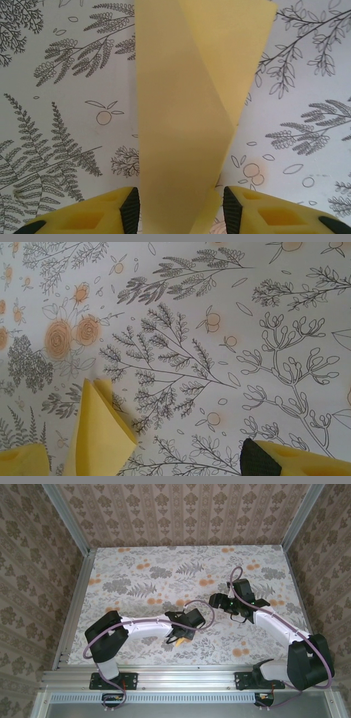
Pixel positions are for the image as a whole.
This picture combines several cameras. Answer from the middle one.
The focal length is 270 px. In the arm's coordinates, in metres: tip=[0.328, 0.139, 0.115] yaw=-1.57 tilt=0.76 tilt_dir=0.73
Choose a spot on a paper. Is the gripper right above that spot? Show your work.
Paper: at (94, 442)
Going straight down, the gripper lands at: (226, 417)
Gap right in the image ≈ -0.107 m
Gap up in the image ≈ -0.025 m
Image right, in the arm's axes = (cos(yaw), sin(yaw)) = (cos(-1.57), sin(-1.57)) = (0.001, -1.000)
Image up, in the arm's axes = (-sin(yaw), cos(yaw)) = (1.000, 0.001)
Move = gap right * image right + gap up * image up = -0.107 * (0.001, -1.000) + (-0.025) * (1.000, 0.001) = (-0.025, 0.107) m
Goal = tip + move = (0.328, 0.139) + (-0.025, 0.107) = (0.303, 0.246) m
Distance to move = sqrt((-0.025)^2 + 0.107^2) = 0.110 m
Lined up (within 0.02 m)? 0.110 >= 0.02, so no
